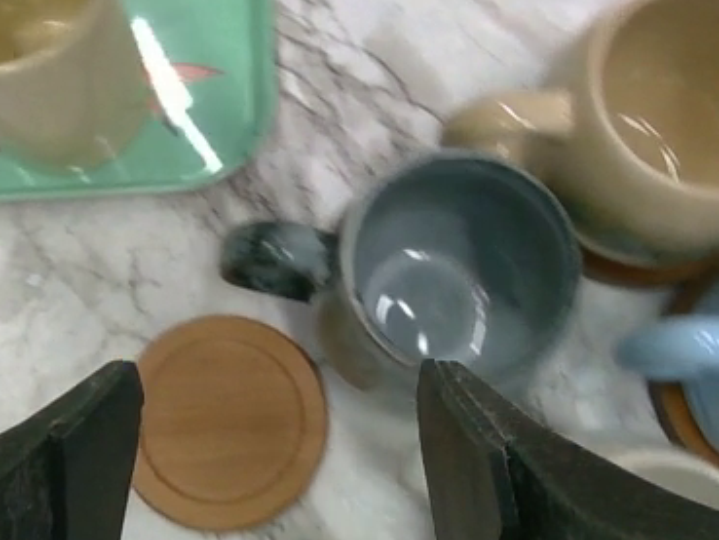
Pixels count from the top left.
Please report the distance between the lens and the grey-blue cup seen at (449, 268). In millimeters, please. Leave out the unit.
337

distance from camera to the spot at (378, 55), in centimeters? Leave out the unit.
37.7

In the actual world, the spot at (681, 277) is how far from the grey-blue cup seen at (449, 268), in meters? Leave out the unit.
0.105

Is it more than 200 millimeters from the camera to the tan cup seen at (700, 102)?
Yes

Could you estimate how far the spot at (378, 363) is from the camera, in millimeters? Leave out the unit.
255

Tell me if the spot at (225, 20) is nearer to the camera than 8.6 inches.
No

